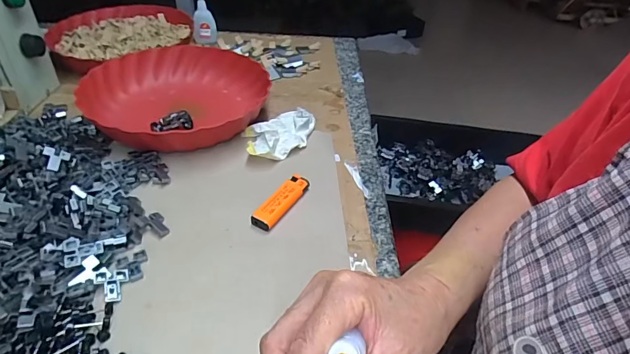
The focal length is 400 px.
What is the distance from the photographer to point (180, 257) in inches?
15.21

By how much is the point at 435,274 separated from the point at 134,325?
0.787ft

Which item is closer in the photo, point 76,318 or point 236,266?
point 76,318

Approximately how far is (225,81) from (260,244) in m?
0.32

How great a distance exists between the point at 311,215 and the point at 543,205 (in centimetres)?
23.3

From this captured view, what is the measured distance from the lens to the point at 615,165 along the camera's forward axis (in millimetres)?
223

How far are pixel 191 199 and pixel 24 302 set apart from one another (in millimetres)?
173

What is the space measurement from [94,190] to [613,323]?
1.465 ft

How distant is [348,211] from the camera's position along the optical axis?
44.5 centimetres

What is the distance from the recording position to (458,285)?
27.4cm

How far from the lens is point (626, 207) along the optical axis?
0.21 metres

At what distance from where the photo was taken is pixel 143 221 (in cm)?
40.4

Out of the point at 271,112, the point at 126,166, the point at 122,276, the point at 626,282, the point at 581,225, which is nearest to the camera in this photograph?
the point at 626,282

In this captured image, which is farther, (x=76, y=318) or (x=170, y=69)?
(x=170, y=69)

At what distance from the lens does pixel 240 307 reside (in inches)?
13.79

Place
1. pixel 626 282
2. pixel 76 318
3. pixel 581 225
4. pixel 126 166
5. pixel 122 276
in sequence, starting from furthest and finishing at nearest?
pixel 126 166
pixel 122 276
pixel 76 318
pixel 581 225
pixel 626 282

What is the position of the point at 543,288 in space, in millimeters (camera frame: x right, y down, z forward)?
(128, 62, 225)

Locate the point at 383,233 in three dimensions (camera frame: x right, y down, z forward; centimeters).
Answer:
(7.3, 6.0, 43.0)

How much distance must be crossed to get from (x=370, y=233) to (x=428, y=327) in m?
0.19

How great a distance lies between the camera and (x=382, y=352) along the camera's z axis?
22.1 cm

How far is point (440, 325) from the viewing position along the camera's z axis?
0.24m

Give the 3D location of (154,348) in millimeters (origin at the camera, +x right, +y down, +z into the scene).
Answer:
(-123, 132, 309)

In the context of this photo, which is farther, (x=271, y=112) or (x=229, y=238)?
(x=271, y=112)
